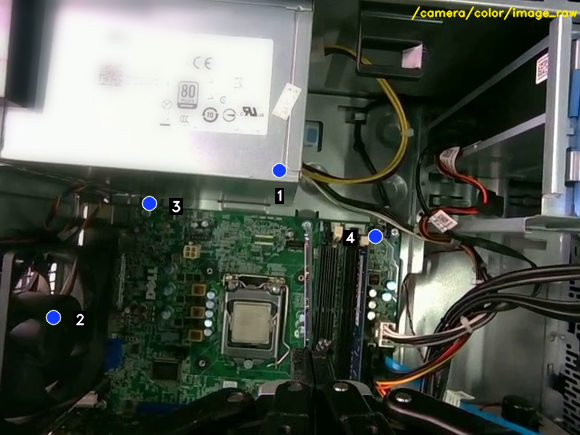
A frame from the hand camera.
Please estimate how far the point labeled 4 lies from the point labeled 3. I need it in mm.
192 millimeters
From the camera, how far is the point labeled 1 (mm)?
155 millimeters
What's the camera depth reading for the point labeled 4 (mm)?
297 millimeters
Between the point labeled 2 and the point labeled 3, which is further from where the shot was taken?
the point labeled 3
